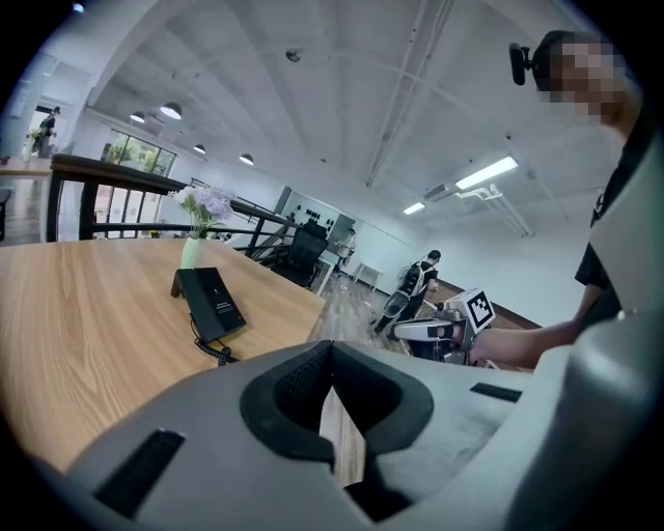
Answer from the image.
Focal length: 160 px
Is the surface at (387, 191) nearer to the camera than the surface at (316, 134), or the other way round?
The surface at (316, 134).
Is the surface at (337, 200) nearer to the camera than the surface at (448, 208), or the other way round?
The surface at (448, 208).
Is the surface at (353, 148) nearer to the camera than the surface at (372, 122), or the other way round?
The surface at (372, 122).
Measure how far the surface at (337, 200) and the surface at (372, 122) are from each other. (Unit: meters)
About 3.01 meters.
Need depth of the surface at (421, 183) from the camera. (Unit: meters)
About 3.41 meters.
